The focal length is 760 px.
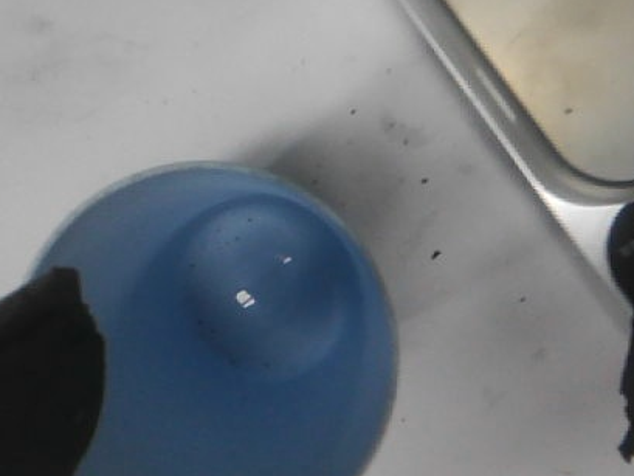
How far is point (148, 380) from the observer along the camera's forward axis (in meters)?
0.20

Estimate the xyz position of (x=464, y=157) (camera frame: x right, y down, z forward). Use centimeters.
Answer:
(4.5, -2.5, 22.9)

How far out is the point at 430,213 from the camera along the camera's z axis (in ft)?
0.76

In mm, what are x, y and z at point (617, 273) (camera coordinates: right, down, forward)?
(83, 10, 207)

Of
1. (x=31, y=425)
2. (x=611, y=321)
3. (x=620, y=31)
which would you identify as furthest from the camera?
(x=611, y=321)

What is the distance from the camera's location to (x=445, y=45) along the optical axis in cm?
19.8

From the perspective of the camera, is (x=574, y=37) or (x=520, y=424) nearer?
(x=574, y=37)

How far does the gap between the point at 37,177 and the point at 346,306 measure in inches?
4.01

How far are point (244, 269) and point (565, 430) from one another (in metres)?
0.11

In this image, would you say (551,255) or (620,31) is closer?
(620,31)

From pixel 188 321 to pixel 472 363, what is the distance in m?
0.09

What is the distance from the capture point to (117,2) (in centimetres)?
23.6

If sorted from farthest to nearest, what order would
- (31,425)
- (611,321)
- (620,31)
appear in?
(611,321) → (620,31) → (31,425)

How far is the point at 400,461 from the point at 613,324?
0.08 m

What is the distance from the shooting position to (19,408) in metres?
0.09

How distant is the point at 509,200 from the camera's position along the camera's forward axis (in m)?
0.23

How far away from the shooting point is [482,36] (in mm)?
192

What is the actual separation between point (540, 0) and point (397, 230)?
8.0cm

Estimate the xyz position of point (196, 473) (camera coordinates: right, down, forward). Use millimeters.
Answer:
(-27, 52, 180)

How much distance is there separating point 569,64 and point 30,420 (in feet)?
0.50

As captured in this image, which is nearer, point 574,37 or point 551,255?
point 574,37

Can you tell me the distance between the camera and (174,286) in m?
0.23

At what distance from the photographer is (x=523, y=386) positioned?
23.2 centimetres
